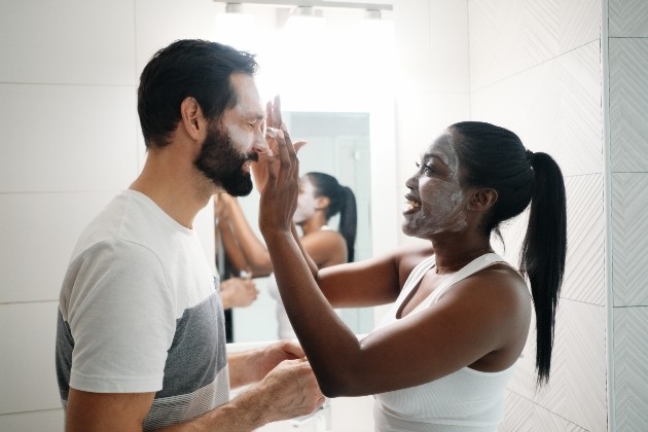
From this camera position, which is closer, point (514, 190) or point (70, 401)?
point (70, 401)

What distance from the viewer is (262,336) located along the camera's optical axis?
1.46m

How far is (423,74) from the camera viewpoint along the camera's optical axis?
5.24 ft

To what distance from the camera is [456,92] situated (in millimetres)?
1621

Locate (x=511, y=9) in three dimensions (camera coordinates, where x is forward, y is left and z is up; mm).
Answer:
(1442, -468, 514)

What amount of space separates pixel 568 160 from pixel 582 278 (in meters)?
0.25

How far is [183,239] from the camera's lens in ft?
2.91

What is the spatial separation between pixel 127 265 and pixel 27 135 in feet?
2.53

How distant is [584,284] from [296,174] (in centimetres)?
66

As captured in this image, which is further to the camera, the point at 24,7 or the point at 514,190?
the point at 24,7

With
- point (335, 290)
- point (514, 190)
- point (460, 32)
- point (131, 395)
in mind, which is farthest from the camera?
point (460, 32)

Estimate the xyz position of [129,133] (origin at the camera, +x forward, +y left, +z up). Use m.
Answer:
(1.39, 0.47, 0.20)

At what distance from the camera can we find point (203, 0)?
56.2 inches

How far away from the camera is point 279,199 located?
0.96 m

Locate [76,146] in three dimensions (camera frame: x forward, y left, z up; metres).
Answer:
(1.36, 0.58, 0.16)

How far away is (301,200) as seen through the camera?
1488 millimetres

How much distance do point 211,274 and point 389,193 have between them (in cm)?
68

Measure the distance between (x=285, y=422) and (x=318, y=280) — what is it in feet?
1.29

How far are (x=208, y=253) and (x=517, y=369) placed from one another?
84 cm

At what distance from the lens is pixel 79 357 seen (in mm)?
710

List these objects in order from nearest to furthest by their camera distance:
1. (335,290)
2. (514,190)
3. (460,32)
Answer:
(514,190)
(335,290)
(460,32)

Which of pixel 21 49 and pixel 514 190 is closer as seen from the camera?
pixel 514 190

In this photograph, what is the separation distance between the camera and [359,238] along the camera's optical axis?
5.04 feet
